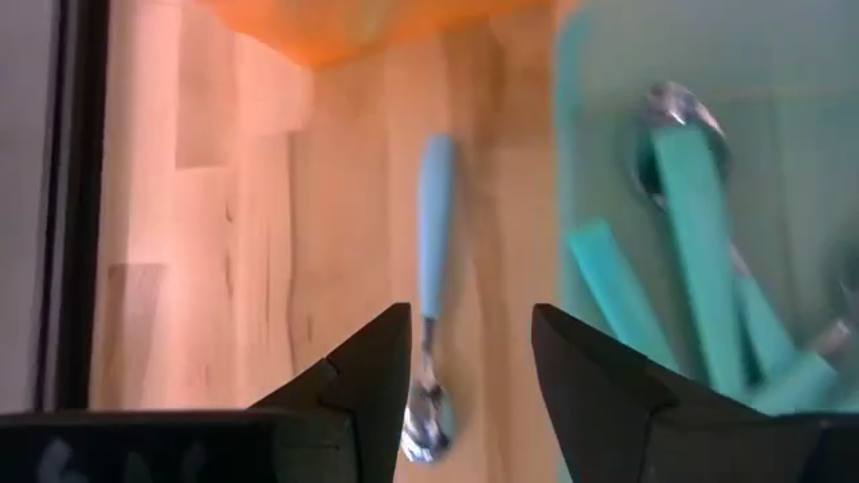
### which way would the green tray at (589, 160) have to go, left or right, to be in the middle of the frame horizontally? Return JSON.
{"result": "left"}

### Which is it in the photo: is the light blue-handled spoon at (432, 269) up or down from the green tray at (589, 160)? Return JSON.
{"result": "down"}

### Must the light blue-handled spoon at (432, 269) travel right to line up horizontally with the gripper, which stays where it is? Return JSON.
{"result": true}

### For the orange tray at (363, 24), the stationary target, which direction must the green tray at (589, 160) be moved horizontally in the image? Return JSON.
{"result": "left"}

